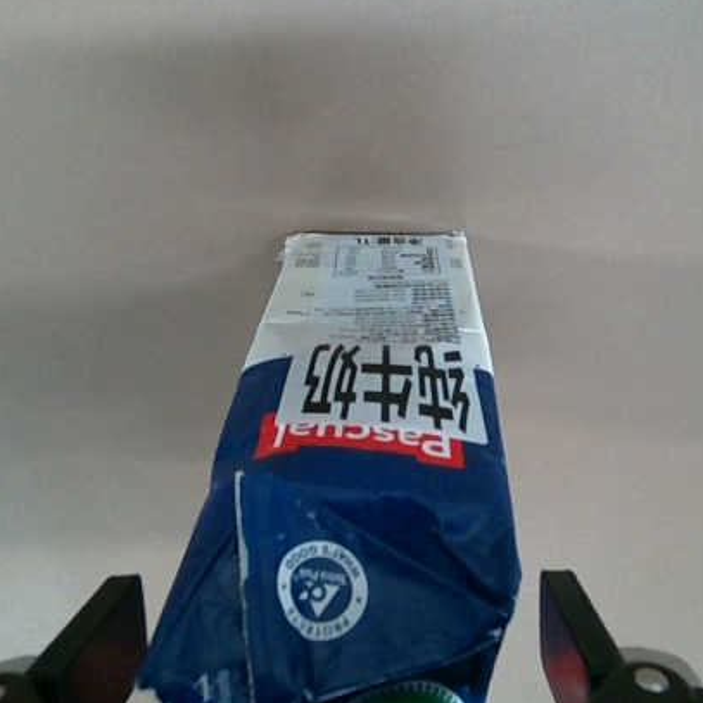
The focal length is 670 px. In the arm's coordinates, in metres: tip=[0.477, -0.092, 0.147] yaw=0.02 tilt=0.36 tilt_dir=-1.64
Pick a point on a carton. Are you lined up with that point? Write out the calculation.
Carton: pixel (368, 475)
Where the gripper would land: (370, 320)
Error right in the image ≈ 0.007 m
Error up in the image ≈ 0.037 m, ignoring height (the point only appears below the landing spot because of the viewpoint)
Image right, in the arm's axes = (cos(yaw), sin(yaw)) = (cos(0.02), sin(0.02)) = (1.000, 0.020)
Image up, in the arm's axes = (-sin(yaw), cos(yaw)) = (-0.020, 1.000)
Move = error right * image right + error up * image up = 0.007 * (1.000, 0.020) + 0.037 * (-0.020, 1.000) = (0.006, 0.037) m
Target = tip + move = (0.477, -0.092) + (0.006, 0.037) = (0.483, -0.055) m
Distance to move = sqrt(0.006^2 + 0.037^2) = 0.037 m
Lined up (within 0.02 m)? 0.037 >= 0.02, so no
